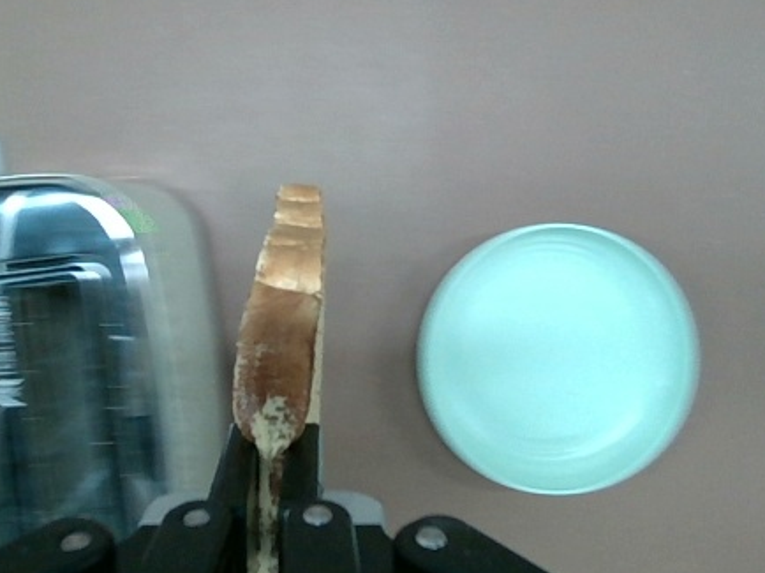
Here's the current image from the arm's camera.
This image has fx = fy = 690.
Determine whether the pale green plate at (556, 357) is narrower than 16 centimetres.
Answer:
nope
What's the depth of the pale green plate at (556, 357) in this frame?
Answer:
51.4 centimetres
